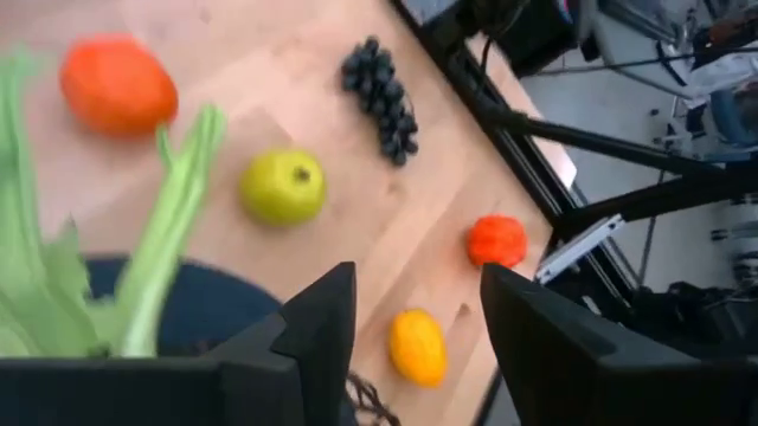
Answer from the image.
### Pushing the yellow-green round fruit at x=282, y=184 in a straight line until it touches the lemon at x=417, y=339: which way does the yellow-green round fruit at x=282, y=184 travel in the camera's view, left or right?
right

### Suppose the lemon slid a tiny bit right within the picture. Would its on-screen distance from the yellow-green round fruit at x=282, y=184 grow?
yes

